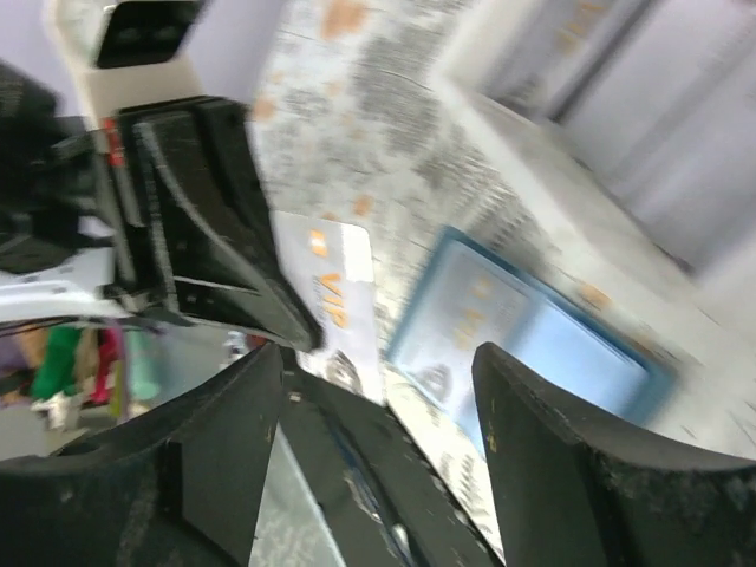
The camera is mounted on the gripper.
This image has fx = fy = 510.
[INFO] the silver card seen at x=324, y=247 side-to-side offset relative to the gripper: Left by 0.9 inches.
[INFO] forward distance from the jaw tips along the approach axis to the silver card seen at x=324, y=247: 2.7 inches.
